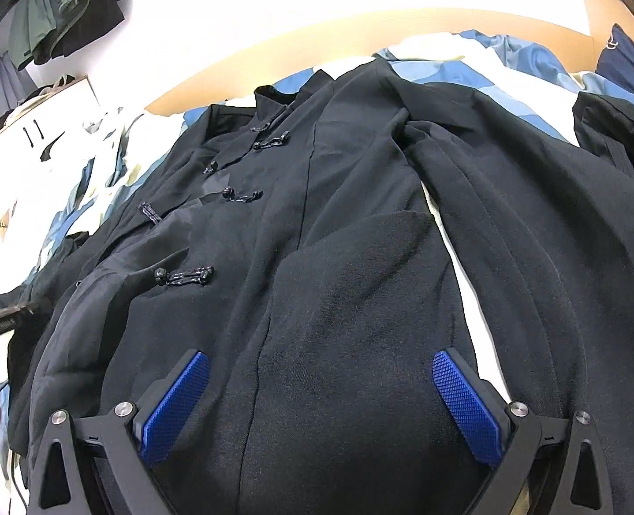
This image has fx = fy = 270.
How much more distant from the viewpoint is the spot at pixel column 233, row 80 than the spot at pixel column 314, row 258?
~66.2 cm
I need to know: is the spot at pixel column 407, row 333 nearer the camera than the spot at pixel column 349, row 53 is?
yes
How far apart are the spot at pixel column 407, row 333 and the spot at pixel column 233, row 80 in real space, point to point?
~102.6 cm
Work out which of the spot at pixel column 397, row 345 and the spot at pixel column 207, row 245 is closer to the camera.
the spot at pixel column 397, row 345
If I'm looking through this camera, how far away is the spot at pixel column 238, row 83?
~80.3 cm
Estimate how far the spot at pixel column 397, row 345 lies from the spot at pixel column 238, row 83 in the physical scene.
~101.7 cm
